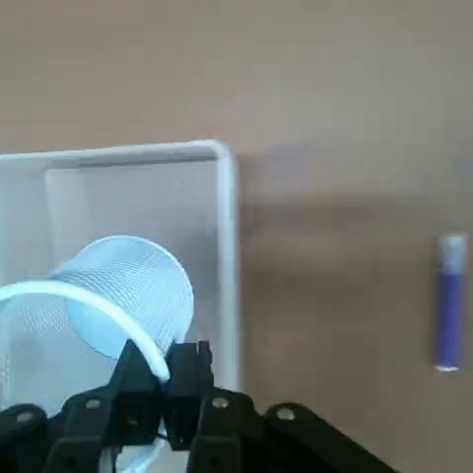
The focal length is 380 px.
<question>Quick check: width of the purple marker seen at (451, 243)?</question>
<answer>2.3 cm</answer>
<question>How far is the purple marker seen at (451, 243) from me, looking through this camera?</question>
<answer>34.4 cm</answer>
